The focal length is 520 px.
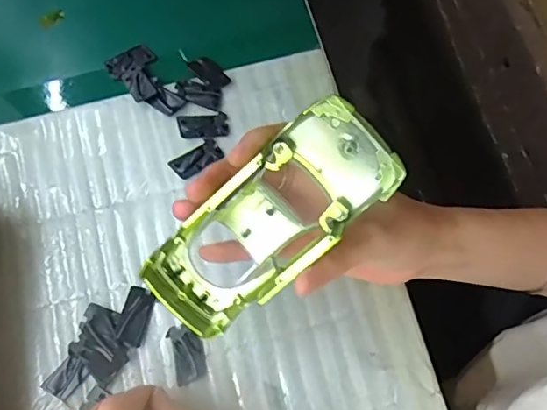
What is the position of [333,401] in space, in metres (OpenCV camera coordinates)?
(0.034, 0.112, 0.295)

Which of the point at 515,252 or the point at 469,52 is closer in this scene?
the point at 515,252

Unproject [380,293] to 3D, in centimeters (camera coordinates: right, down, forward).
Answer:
(6.4, 5.3, 31.5)

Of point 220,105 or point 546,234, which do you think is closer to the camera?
point 546,234

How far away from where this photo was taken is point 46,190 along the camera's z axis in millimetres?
346

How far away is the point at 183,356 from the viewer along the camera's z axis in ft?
1.002

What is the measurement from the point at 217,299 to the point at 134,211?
10.0cm

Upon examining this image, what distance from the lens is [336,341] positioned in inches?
12.10

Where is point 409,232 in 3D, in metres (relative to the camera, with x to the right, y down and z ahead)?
(0.069, 0.014, 0.266)

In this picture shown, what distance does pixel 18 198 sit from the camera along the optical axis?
34.5 cm

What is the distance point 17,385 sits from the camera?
30.9 centimetres

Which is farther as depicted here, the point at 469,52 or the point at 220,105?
the point at 469,52

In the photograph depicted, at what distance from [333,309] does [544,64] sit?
464 millimetres

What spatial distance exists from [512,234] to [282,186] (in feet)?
0.466

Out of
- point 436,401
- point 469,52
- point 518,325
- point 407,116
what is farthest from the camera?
point 407,116

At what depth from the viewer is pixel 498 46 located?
704 mm

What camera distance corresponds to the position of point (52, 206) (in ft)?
1.124

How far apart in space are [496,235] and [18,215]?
0.977 feet

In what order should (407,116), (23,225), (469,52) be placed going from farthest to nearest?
1. (407,116)
2. (469,52)
3. (23,225)

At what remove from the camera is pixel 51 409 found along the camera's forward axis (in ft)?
0.983

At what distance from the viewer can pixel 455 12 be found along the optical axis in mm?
798

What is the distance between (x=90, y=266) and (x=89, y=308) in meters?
0.027
